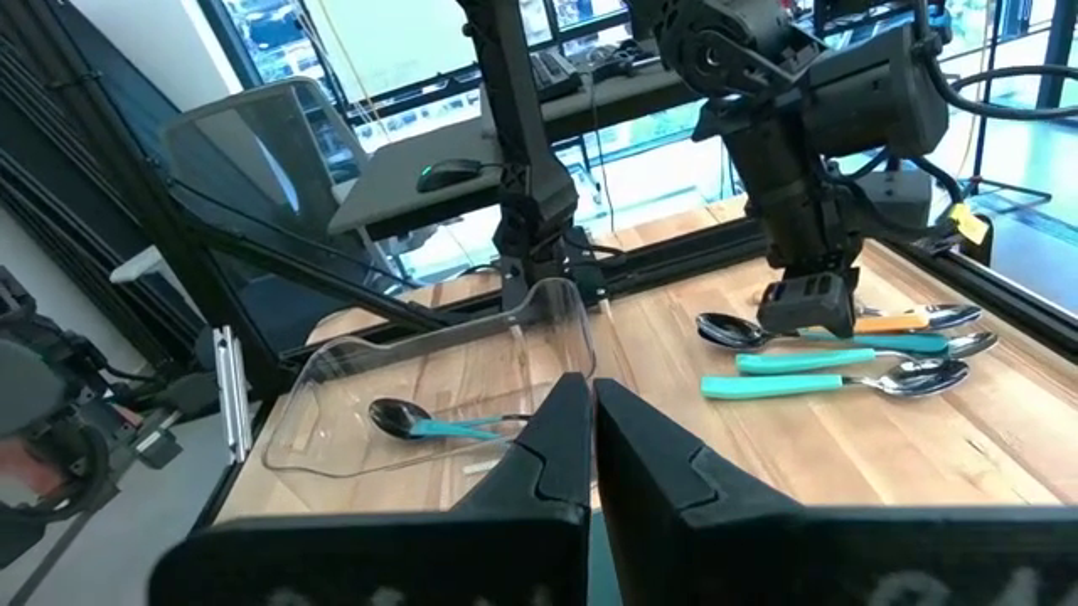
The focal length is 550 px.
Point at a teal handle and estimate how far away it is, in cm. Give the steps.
Pixel: (720, 388)
Edges: (701, 388), (842, 385)
Size in the image = sqrt((842 - 701)^2 + (388 - 385)^2) = 141 px
Actual size: about 11.0 cm
Depth = focal length * actual size / size in the image = 550 * 11.0 / 141 = 42.9 cm
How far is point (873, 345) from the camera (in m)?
0.461
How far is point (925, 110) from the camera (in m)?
0.318
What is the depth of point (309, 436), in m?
0.463
